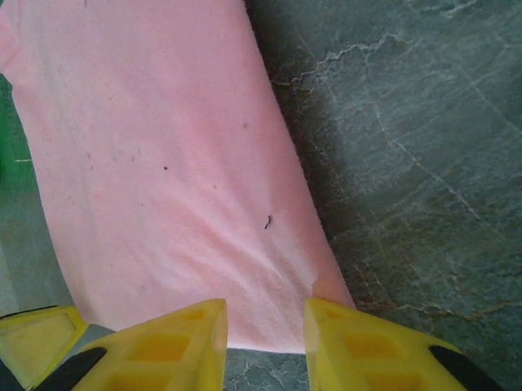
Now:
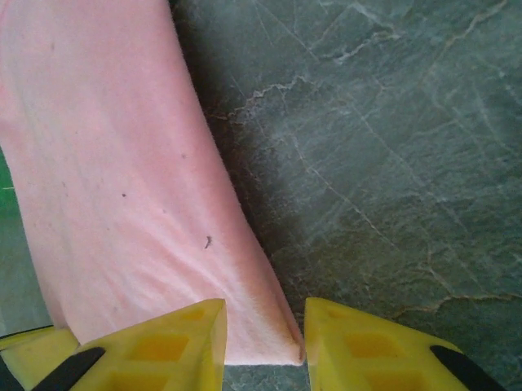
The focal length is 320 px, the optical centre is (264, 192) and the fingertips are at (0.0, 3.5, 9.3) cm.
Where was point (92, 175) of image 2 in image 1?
[126, 146]
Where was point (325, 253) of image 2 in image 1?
[402, 238]
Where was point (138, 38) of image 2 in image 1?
out of view
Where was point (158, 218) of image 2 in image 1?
[206, 194]
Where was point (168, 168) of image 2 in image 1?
[223, 139]
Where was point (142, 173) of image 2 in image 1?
[190, 144]
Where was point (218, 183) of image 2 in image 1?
[283, 156]
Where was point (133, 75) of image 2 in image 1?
[185, 31]
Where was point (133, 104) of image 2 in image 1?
[184, 67]
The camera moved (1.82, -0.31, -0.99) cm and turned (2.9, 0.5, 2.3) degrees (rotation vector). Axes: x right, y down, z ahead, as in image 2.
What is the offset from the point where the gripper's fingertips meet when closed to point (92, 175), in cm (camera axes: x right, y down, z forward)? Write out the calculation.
In image 1: (126, 146)
Lens distortion: small
With the camera's turn undone = (126, 146) rotated by (-2.9, -0.5, -2.3) degrees = (122, 168)
Shift in x = 122 − 92 = 30 px
Pixels from centre = 122 − 264 = -142 px
Depth = (focal length × move right − pixels from centre × move ahead) ÷ shift = (320 × 1.82 − (-142) × (-0.99)) ÷ 30 = (582.4 − 140.58) ÷ 30 = 441.82 ÷ 30 = 14.7 cm
Right of the camera = (x − centre x) × depth ÷ focal length = (92 − 264) × 14.7 ÷ 320 = -7.9 cm
Down from the camera = (y − centre y) × depth ÷ focal length = (175 − 192) × 14.7 ÷ 320 = -0.8 cm
Offset = (right, down, depth) − fingertips = (-7.9, -0.8, 14.7) − (0.0, 3.5, 9.3) = (-7.9, -4.3, 5.4) cm
If I closed now, would that point be between the fingertips? no
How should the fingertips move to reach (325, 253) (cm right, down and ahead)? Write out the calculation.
In image 1: (402, 238)
Lens distortion: small
With the camera's turn undone = (402, 238) rotated by (-2.9, -0.5, -2.3) degrees = (402, 249)
Shift in x = 402 − 325 = 77 px
Pixels from centre = 402 − 264 = 138 px
Depth = (focal length × move right − pixels from centre × move ahead) ÷ shift = (320 × 1.82 − 138 × (-0.99)) ÷ 77 = (582.4 − (-136.62)) ÷ 77 = 719.02 ÷ 77 = 9.3 cm
Right of the camera = (x − centre x) × depth ÷ focal length = (325 − 264) × 9.3 ÷ 320 = 1.8 cm
Down from the camera = (y − centre y) × depth ÷ focal length = (253 − 192) × 9.3 ÷ 320 = 1.8 cm
Offset = (right, down, depth) − fingertips = (1.8, 1.8, 9.3) − (0.0, 3.5, 9.3) = (1.8, -1.7, 0.0) cm
If I closed now, would that point be between the fingertips? maybe
